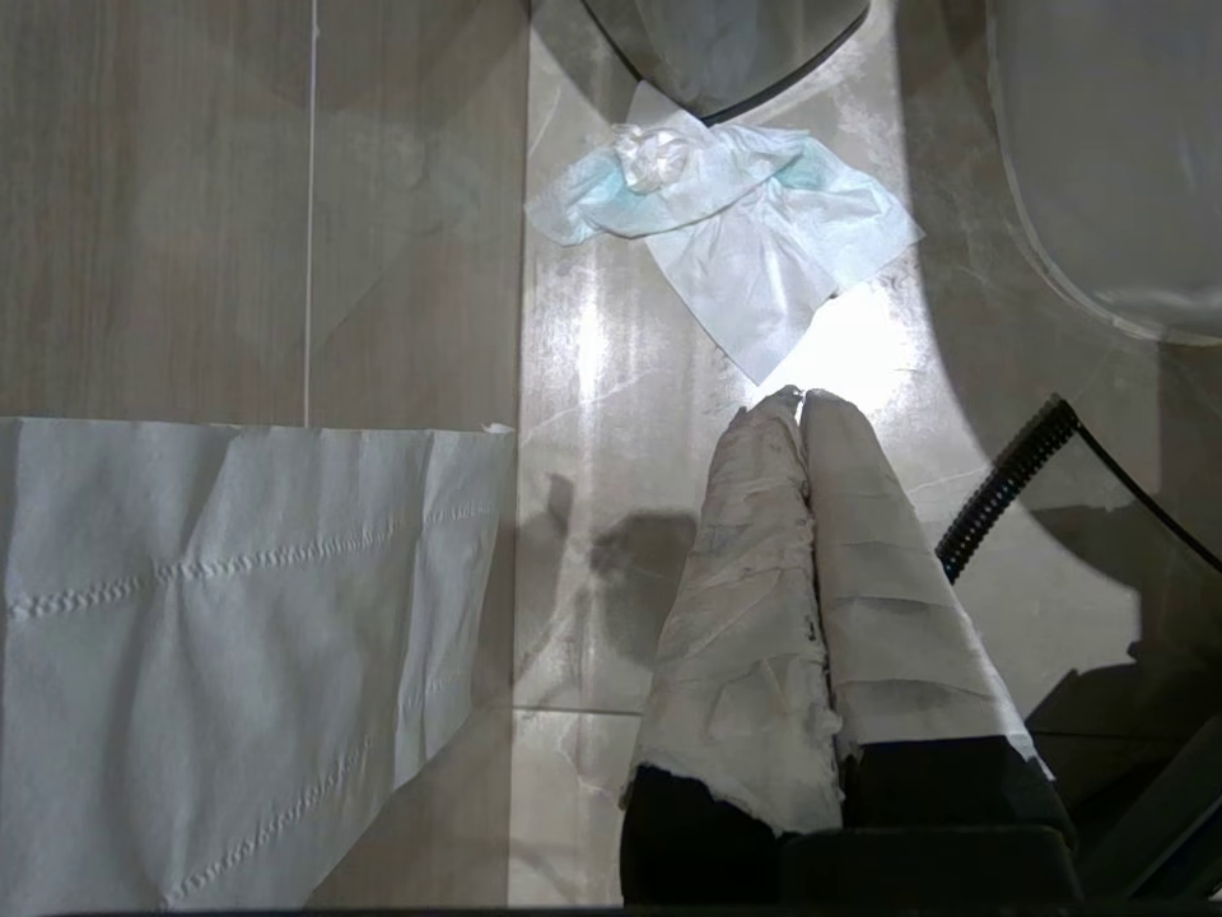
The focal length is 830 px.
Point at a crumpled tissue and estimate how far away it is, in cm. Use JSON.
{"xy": [727, 217], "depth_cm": 59.6}
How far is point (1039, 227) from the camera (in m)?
0.584
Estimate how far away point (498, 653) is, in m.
0.576
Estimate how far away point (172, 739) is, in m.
0.130
